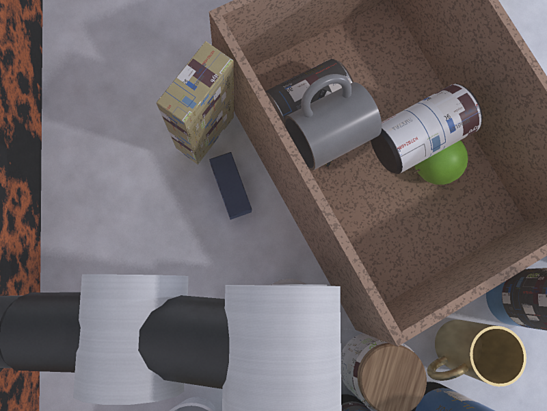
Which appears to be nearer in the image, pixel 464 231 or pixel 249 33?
pixel 249 33

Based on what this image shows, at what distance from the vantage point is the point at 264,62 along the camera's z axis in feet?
2.272

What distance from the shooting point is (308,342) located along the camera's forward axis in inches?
8.69

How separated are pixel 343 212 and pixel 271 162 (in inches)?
5.15

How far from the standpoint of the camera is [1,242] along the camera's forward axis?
1.717ft

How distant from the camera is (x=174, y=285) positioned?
267mm

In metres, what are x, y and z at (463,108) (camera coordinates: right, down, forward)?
(0.224, -0.114, 0.570)

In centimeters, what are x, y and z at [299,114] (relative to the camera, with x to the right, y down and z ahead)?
(2.8, -10.1, 53.6)

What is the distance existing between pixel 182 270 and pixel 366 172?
0.939ft

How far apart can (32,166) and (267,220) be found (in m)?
0.311

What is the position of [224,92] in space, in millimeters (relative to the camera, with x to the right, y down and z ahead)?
(-56, -129, 553)

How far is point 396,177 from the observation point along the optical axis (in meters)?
0.681

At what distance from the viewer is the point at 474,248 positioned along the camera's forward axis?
67.4 cm

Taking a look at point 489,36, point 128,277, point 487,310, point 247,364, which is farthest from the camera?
point 487,310

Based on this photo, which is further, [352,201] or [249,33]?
[352,201]

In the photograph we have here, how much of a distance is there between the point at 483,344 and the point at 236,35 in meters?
0.515

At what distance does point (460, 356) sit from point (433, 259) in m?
0.139

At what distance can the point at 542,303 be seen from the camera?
545 mm

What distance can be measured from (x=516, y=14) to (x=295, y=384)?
29.10 inches

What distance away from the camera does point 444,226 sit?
0.675 m

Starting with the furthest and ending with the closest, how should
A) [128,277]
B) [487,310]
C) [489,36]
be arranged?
[487,310] → [489,36] → [128,277]

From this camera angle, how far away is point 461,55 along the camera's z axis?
0.638 m

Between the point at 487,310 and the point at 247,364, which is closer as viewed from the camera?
the point at 247,364
